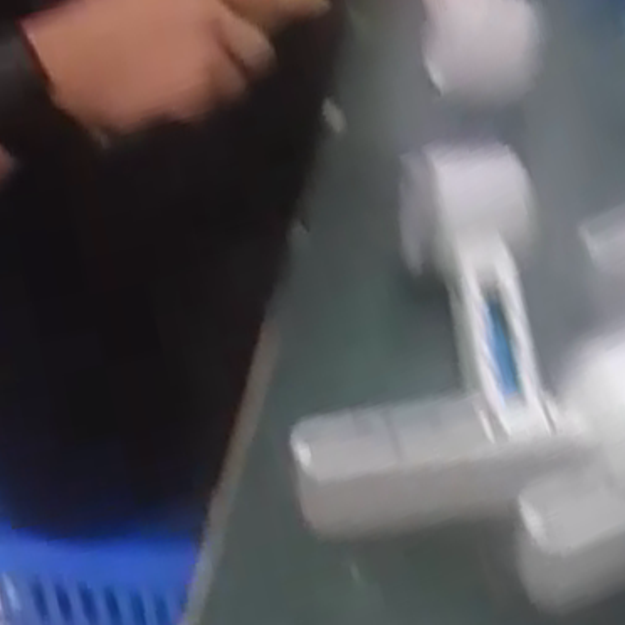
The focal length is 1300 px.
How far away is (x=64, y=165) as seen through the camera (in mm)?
662

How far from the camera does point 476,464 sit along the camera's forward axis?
492 millimetres

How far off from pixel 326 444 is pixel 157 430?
412 mm

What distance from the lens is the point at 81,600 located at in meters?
0.91

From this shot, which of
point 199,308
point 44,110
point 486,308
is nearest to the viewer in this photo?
point 486,308

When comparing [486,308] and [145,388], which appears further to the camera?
[145,388]

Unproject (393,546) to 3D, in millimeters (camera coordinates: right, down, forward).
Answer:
(31, 88, 487)

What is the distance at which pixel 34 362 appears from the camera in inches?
31.69

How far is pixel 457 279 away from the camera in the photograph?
562 millimetres

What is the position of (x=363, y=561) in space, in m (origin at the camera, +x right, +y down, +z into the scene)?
(0.019, 0.094, 0.485)

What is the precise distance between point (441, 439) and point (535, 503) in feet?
0.16

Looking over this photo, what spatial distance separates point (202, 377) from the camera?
84.4cm

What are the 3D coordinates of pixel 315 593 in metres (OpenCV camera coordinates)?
(0.001, 0.104, 0.479)

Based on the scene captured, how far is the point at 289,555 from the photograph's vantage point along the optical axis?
1.606 ft

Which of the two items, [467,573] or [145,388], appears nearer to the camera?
[467,573]

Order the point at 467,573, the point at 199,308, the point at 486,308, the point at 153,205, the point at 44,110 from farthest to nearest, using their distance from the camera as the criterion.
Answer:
1. the point at 199,308
2. the point at 153,205
3. the point at 44,110
4. the point at 486,308
5. the point at 467,573

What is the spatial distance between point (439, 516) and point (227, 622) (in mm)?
89

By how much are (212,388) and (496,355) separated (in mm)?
361

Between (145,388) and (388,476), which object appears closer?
(388,476)

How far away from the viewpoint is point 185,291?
770 millimetres

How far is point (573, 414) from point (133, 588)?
48.4 cm

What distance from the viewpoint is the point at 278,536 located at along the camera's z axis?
0.49m

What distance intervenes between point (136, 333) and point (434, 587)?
363mm
